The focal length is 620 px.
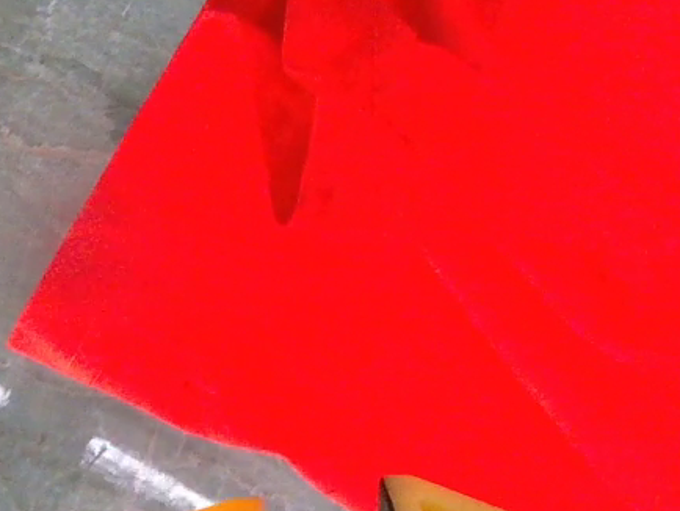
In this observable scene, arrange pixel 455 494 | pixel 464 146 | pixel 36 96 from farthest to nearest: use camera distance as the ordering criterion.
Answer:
1. pixel 464 146
2. pixel 36 96
3. pixel 455 494

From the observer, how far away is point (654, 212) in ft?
0.565

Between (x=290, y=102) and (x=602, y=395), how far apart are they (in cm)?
12.0

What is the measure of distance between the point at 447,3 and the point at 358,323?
0.264 feet

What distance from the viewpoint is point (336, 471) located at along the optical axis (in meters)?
0.165

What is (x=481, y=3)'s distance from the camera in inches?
5.96

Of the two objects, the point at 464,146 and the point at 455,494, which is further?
the point at 464,146

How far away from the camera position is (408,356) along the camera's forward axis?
0.537 feet

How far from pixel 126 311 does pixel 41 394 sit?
0.102ft

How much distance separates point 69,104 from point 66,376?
0.066m

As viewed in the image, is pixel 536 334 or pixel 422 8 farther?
pixel 536 334

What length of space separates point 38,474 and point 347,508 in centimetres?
8.4

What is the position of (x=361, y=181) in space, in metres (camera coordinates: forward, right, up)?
(0.152, 0.005, 0.018)

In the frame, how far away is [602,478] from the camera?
184 millimetres

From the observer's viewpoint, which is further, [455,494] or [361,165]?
[361,165]

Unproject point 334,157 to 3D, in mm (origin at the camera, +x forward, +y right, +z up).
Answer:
(150, -1, 23)

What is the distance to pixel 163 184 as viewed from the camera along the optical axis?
5.64 inches

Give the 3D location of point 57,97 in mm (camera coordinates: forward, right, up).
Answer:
(137, -64, 35)

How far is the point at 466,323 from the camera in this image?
6.50 inches

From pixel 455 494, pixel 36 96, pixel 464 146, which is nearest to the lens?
pixel 455 494

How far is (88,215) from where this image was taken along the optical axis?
0.142m

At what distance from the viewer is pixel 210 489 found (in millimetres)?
165

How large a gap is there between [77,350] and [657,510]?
0.176 m
